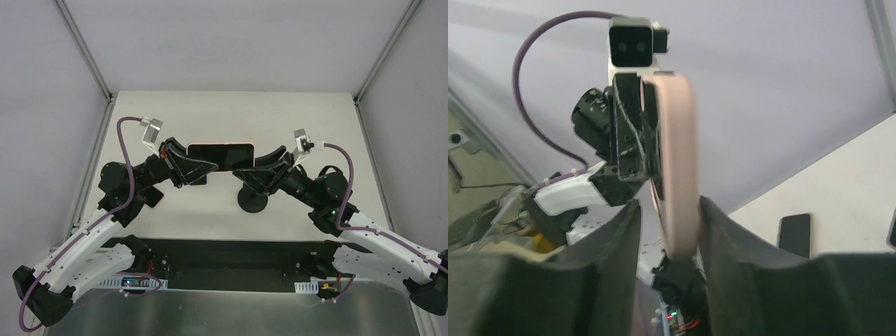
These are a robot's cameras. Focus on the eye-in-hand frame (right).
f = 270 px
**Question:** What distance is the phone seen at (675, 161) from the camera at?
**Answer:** 0.100 m.

